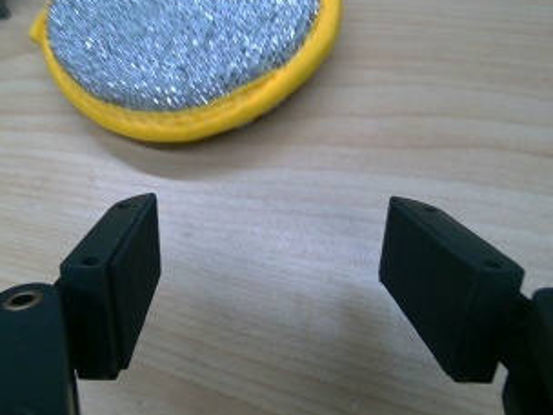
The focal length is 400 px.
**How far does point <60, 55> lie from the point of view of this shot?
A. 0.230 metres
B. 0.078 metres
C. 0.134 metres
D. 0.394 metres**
C

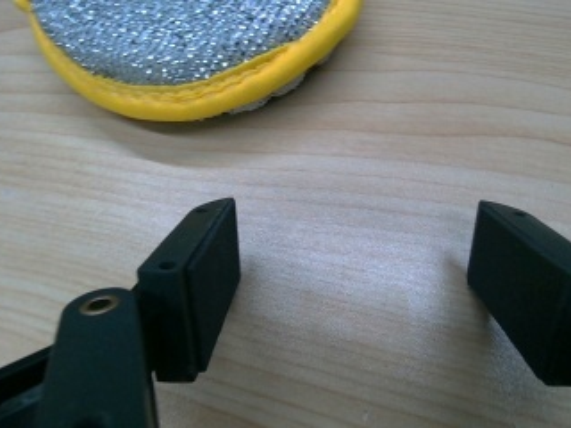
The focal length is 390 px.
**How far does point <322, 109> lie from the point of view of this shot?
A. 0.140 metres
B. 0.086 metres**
A

